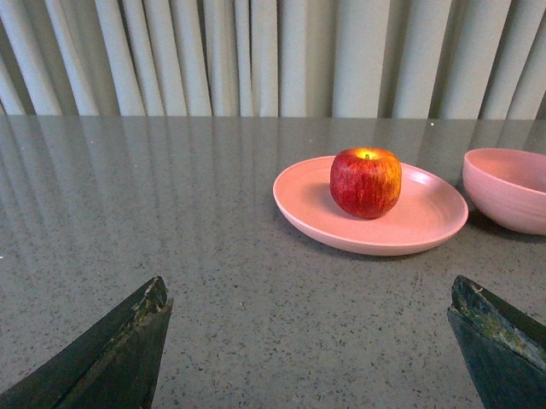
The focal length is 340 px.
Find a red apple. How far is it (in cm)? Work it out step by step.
Pixel: (366, 182)
Opposite edges: (330, 183), (401, 183)
Size in pixels = 401 − 330 = 71 px
Real size ≈ 6.7 cm
Distance = focal length × real size / size in pixels = 340 × 6.7 / 71 = 32.1 cm
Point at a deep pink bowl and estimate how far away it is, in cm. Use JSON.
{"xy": [508, 188], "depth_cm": 29.6}
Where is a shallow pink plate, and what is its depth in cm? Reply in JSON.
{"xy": [426, 217], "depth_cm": 34.6}
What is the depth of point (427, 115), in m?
0.725
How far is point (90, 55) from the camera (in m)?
0.677
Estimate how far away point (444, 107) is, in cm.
71.5
